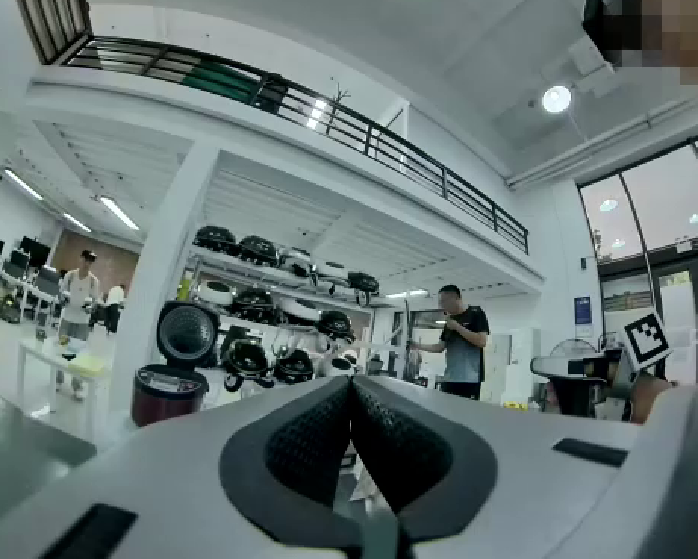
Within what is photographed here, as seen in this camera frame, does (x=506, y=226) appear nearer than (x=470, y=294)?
Yes

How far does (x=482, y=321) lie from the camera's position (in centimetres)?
188.0

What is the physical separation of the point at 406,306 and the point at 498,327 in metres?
3.589

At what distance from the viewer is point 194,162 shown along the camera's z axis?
4.609 ft

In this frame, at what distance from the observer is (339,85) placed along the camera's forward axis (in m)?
3.283

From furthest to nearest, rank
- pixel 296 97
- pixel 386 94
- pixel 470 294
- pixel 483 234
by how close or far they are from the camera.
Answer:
pixel 470 294 > pixel 386 94 > pixel 483 234 > pixel 296 97

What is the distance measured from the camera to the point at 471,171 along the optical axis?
3.801m

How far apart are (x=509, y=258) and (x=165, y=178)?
517.0 centimetres

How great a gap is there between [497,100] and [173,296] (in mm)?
5977

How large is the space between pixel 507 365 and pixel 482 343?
9.510 ft

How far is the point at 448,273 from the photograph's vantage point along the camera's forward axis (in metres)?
4.401

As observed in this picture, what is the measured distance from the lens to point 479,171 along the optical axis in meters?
3.941

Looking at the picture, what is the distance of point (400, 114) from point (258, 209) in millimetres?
3019

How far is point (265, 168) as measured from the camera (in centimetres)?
172.8

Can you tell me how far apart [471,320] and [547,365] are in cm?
188.2

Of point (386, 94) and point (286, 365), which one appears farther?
point (386, 94)

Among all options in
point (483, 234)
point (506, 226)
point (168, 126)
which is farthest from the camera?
point (506, 226)

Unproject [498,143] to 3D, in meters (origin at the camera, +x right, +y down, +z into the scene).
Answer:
(3.375, -3.019, 4.110)

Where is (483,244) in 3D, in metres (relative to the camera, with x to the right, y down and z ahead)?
(1.890, -0.475, 2.924)

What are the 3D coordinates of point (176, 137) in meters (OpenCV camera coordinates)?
(-1.380, -1.125, 1.372)

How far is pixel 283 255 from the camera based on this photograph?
186.3 cm

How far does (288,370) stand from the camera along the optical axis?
173.0 cm
